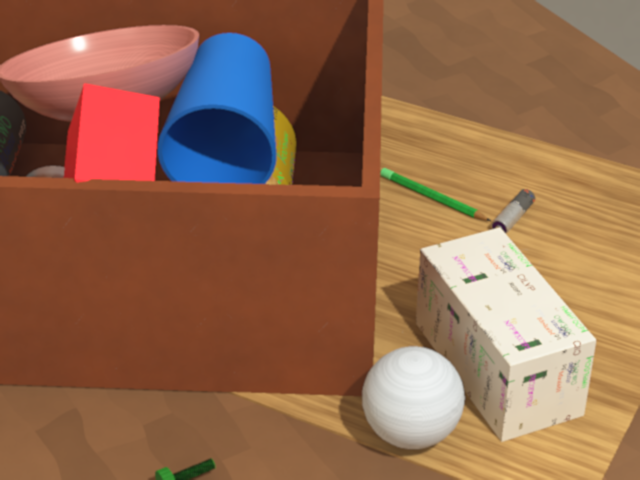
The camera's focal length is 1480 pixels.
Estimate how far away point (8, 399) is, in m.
1.016
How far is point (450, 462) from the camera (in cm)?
96.9
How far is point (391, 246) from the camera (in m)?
1.148
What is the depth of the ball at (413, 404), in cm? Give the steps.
True size ≈ 6.5 cm
Endpoints: (413, 347), (413, 448)
Apparent size = 448 − 347 = 101 px
Depth = focal length × true size / apparent size = 1480 × 6.5 / 101 = 95.2 cm
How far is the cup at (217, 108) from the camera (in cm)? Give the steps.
True size ≈ 7.1 cm
Endpoints: (172, 108), (272, 108)
Apparent size = 272 − 172 = 100 px
Depth = focal length × true size / apparent size = 1480 × 7.1 / 100 = 105.1 cm
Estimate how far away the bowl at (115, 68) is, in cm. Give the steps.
True size ≈ 13.5 cm
Endpoints: (11, 93), (196, 49)
Apparent size = √((196 − 11)² + (93 − 49)²) = 190 px
Depth = focal length × true size / apparent size = 1480 × 13.5 / 190 = 105.2 cm
